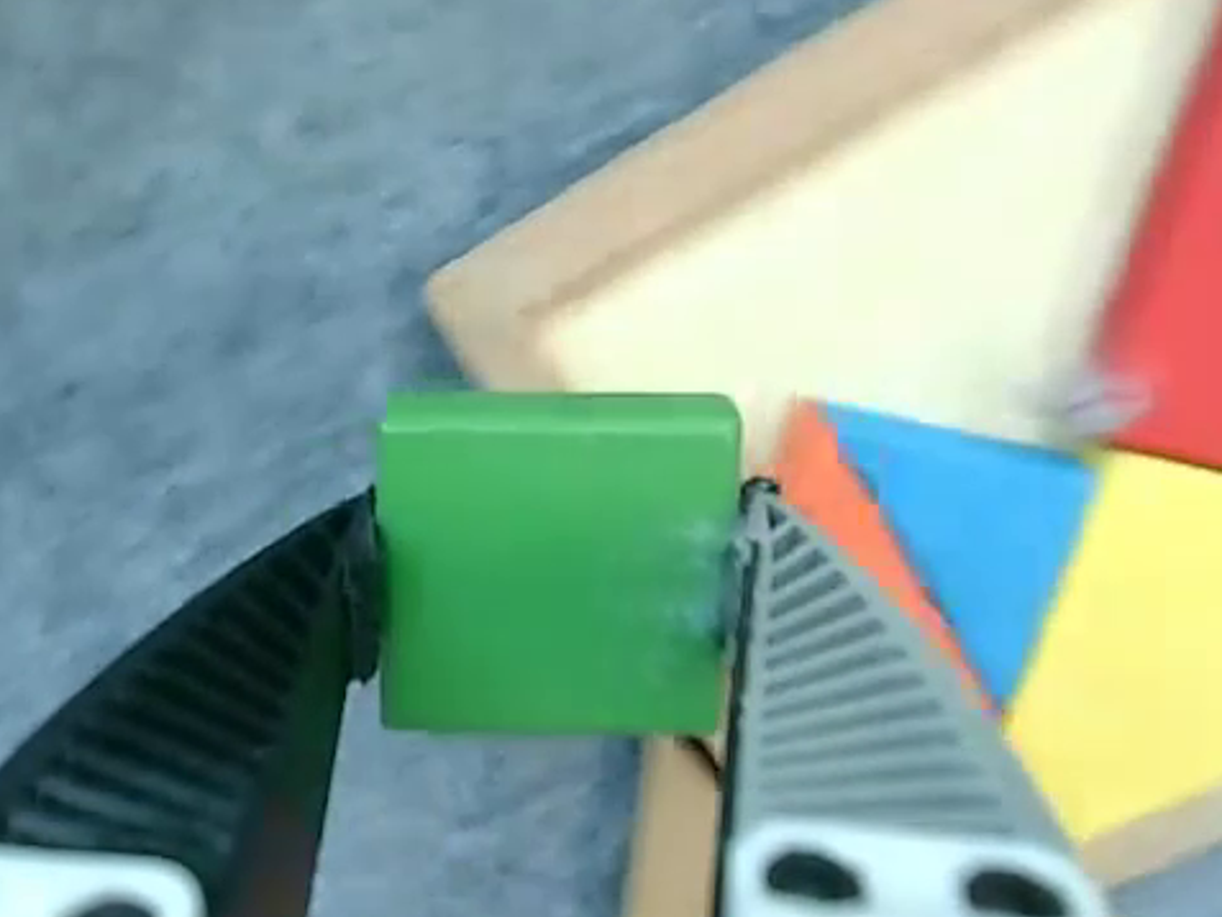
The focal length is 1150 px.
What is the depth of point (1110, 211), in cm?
13.8
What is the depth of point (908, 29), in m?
0.131
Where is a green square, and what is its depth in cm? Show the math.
Location: (557, 526)
Opposite edges: (558, 395), (558, 731)
Apparent span = 731 - 395 = 336 px
Physical span ≈ 3.9 cm
Depth = focal length · physical span / apparent span = 1150 · 3.9 / 336 = 13.3 cm
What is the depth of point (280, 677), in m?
0.098
